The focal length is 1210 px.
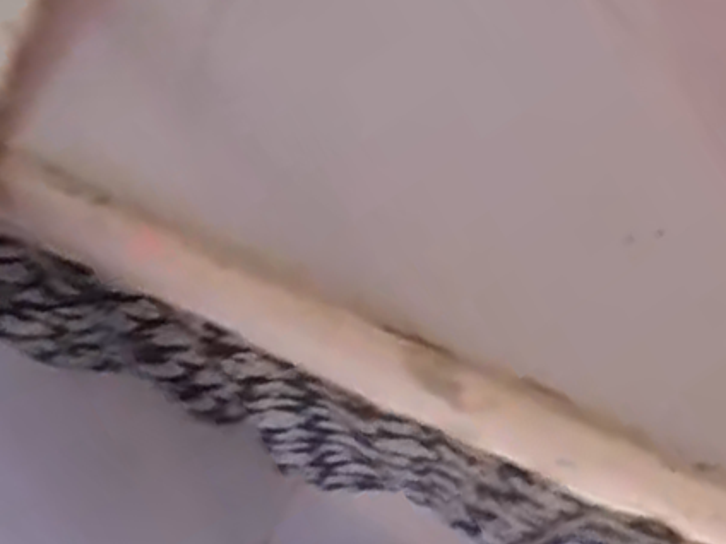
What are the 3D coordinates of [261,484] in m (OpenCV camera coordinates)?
(-0.114, 0.241, 1.395)

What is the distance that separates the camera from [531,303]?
1.984 feet

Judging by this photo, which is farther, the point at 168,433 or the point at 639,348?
the point at 168,433

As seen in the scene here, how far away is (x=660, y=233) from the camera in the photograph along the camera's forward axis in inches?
23.87

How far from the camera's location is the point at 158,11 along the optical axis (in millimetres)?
655

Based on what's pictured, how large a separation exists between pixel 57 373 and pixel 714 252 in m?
0.930

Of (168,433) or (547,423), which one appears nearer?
(547,423)

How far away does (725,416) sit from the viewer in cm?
60.4

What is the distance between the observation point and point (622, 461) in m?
0.590

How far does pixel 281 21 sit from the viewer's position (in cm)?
65.5

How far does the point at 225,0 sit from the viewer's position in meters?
0.658

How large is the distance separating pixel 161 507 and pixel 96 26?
0.848 metres

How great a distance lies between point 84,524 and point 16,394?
166 millimetres

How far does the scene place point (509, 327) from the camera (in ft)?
1.977

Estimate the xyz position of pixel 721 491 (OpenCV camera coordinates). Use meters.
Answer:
(0.171, 0.105, 0.569)

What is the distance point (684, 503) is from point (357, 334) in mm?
183

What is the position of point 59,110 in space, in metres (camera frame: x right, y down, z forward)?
(-0.158, -0.085, 0.640)

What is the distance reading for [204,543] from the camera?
54.85 inches

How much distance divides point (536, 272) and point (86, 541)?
0.934 metres

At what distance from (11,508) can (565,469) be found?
92.1cm

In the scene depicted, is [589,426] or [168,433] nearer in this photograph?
[589,426]
